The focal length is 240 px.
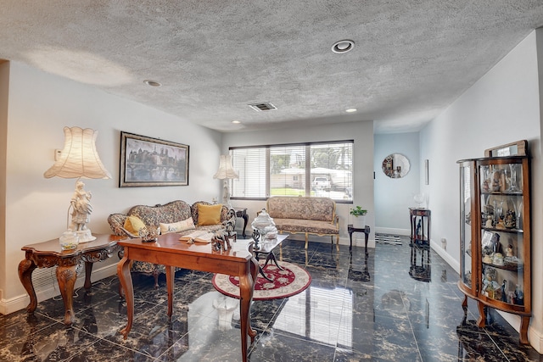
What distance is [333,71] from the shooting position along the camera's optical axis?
2.72m

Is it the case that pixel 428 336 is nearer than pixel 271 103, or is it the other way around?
pixel 428 336

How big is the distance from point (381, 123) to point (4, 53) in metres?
5.74

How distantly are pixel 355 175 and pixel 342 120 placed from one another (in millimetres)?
1191

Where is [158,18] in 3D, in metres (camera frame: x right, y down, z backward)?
(-0.86, -1.24, -1.80)

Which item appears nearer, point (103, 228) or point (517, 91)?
point (517, 91)

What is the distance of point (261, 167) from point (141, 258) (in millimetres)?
4190

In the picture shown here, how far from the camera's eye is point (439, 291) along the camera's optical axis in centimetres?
294

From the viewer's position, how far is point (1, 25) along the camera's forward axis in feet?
6.19

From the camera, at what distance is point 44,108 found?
2729 millimetres

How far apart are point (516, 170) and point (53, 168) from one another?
4416 mm

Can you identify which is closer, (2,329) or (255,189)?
(2,329)

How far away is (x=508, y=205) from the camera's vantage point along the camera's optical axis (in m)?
2.16

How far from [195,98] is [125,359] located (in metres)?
3.19

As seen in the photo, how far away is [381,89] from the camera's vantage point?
325 cm

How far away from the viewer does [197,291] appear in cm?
296

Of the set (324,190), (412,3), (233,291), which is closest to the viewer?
(412,3)

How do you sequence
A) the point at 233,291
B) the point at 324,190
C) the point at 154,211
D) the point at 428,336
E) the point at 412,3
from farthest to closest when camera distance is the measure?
1. the point at 324,190
2. the point at 154,211
3. the point at 233,291
4. the point at 428,336
5. the point at 412,3

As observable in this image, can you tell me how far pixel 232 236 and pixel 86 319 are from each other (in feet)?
5.43

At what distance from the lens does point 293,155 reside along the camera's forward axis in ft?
18.7

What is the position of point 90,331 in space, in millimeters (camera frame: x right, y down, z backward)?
(-1629, 1358, -2135)

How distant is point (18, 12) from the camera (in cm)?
174

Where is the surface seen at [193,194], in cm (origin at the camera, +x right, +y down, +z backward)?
(-170, 29, -513)
